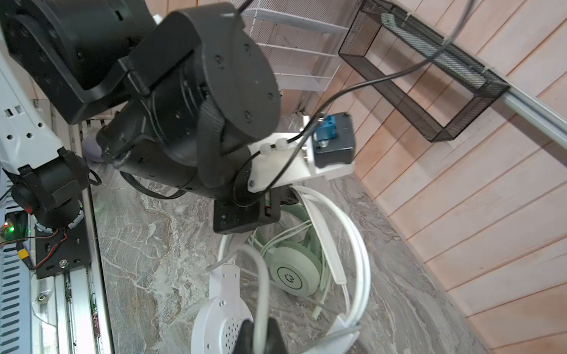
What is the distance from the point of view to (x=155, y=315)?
1.258 feet

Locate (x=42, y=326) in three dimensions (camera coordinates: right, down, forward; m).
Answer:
(-0.340, 0.198, 0.317)

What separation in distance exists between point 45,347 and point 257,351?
0.428m

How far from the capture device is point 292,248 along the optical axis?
0.458 meters

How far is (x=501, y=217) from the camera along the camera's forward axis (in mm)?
616

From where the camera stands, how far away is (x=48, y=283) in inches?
13.71

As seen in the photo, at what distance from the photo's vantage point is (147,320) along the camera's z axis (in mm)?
375

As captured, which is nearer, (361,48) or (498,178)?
(498,178)

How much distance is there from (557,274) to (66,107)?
2.688ft

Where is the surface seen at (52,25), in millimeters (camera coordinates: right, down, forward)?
(-118, -73, 121)

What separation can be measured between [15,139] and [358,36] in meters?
0.747

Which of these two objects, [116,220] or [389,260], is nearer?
[116,220]

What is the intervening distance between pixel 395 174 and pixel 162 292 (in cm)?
67.7

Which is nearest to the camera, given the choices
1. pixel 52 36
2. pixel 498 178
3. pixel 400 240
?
pixel 52 36

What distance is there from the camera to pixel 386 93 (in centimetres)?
63.3

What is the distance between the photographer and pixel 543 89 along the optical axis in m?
0.552

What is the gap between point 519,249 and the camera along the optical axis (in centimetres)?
59.9
